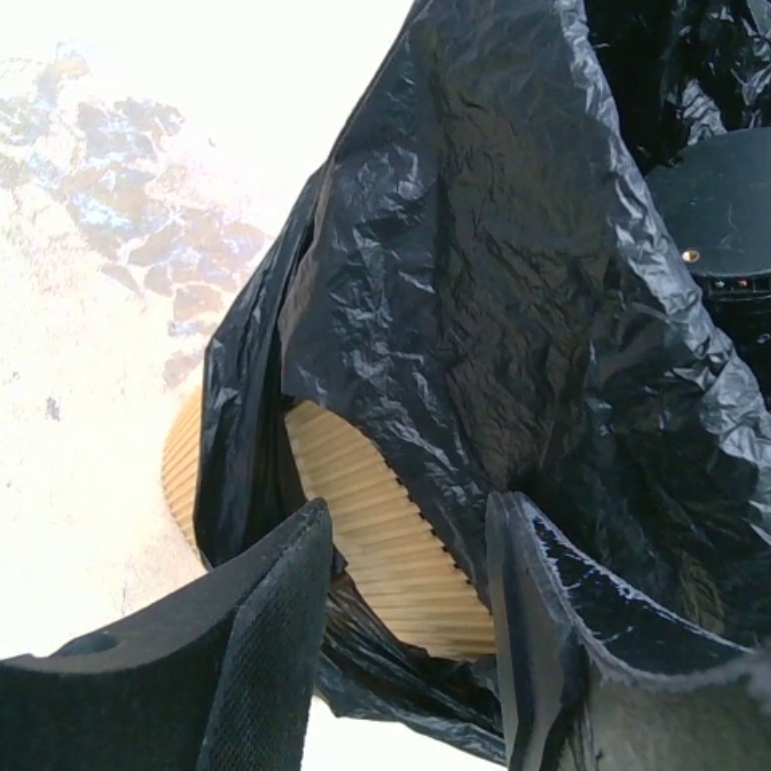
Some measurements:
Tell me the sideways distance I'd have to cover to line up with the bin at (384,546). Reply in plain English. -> The lateral shift required before the jaws line up with the bin at (384,546) is 1.0 cm to the left.
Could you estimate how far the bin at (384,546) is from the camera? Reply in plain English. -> Relative to the camera, the bin at (384,546) sits at a depth of 16.6 cm.
